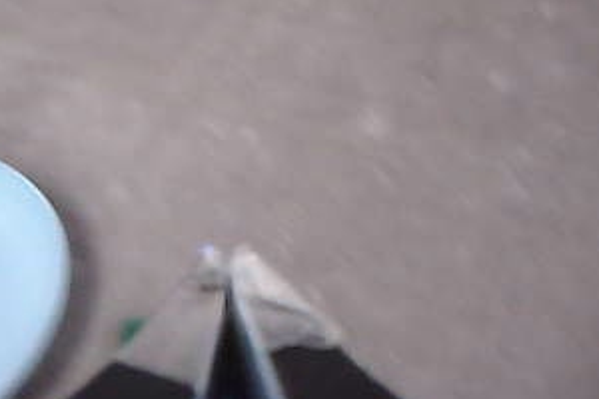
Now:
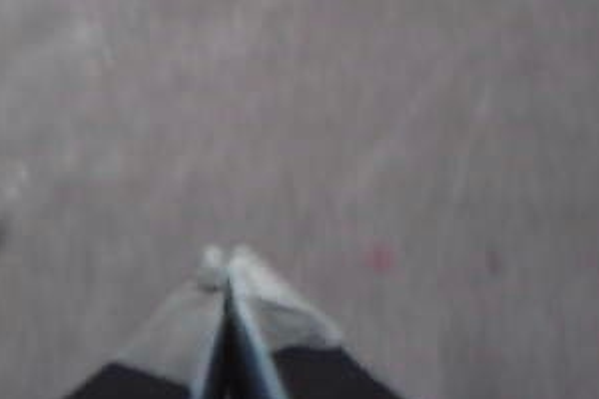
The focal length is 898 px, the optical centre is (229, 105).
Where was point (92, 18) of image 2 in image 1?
[385, 104]
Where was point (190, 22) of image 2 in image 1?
[479, 141]
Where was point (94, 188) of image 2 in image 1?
[381, 335]
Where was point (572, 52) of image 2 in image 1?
out of view
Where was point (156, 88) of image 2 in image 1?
[442, 223]
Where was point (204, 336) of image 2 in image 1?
on the gripper
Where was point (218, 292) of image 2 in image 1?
on the gripper
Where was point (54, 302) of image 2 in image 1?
out of view
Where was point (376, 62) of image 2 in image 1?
out of view
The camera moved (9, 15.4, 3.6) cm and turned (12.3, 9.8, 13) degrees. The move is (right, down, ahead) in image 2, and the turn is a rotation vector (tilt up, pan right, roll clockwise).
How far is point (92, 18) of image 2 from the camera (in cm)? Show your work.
Same point in image 1: (385, 104)
Lens distortion: small
Corrected for the turn = (385, 104) rotated by (-12.3, -9.8, -13) degrees = (250, 279)
Parallax in y = 279 - 18 = 261 px
Pixels from centre = 279 - 105 = 174 px
Depth = (focal length * move down - pixels from centre * move ahead) / parallax = (898 * 15.4 - 174 * 3.6) / 261 = (13829.2 - 626.4) / 261 = 13202.8 / 261 = 50.6 cm
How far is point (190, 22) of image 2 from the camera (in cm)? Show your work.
Same point in image 1: (479, 141)
Lens distortion: small
Corrected for the turn = (479, 141) rotated by (-12.3, -9.8, -13) degrees = (348, 293)
Parallax in y = 293 - 22 = 271 px
Pixels from centre = 293 - 105 = 188 px
Depth = (focal length * move down - pixels from centre * move ahead) / parallax = (898 * 15.4 - 188 * 3.6) / 271 = (13829.2 - 676.8) / 271 = 13152.4 / 271 = 48.5 cm
